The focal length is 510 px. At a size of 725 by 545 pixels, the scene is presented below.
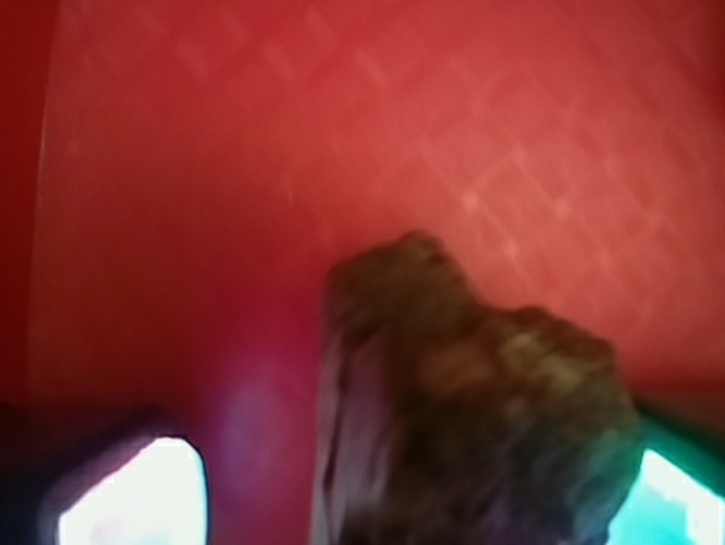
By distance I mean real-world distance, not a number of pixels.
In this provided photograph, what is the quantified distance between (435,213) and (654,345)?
32mm

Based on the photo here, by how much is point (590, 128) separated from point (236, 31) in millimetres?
46

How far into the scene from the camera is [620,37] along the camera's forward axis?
0.06 metres

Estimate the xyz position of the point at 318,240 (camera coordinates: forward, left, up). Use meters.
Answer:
(0.064, 0.006, 0.004)

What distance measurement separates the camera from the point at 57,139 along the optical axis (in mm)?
66

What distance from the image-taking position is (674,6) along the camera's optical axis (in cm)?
5.9

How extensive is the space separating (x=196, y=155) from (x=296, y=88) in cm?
1.5

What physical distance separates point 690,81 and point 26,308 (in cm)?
9.2

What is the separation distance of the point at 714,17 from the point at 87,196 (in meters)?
0.08

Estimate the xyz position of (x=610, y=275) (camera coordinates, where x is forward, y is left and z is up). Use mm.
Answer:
(62, -31, 0)

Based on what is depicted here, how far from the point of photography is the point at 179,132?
0.07m

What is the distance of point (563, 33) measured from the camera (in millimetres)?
61

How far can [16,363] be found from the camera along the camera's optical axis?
6.8 cm

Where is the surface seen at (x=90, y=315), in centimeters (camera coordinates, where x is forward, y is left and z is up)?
(6.7, 3.6, -0.6)

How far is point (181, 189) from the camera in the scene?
0.214 feet

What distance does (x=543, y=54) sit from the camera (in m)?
0.06

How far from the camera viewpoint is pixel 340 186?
2.51 inches
